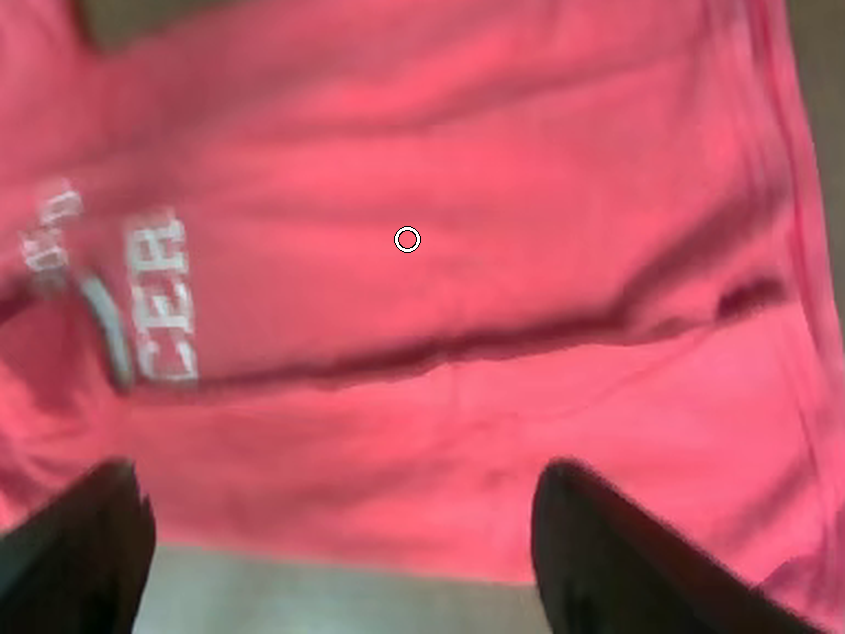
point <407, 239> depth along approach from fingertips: 293 millimeters.
